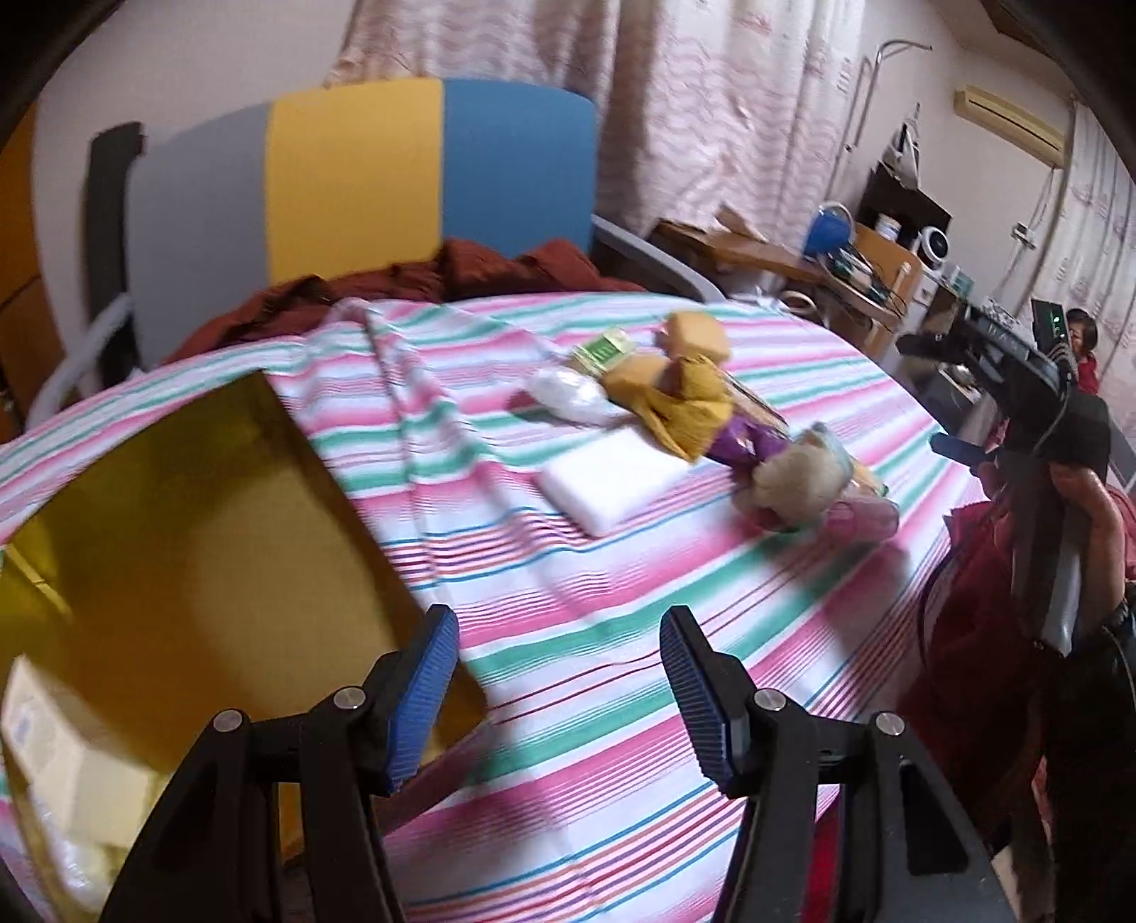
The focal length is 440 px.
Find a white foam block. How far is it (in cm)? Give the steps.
Pixel: (601, 482)
Edge pixels: (590, 441), (639, 510)
Size in pixels = √((639 - 590)² + (510 - 441)²) = 85 px
Physical size ≈ 5.6 cm
Depth = focal length × physical size / size in pixels = 440 × 5.6 / 85 = 29.0 cm
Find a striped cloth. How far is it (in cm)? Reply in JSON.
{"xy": [589, 812], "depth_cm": 14.9}
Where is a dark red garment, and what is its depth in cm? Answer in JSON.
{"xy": [463, 270], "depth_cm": 63.9}
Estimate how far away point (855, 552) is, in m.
0.283
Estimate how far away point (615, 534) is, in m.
0.264
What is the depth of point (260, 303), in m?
0.499
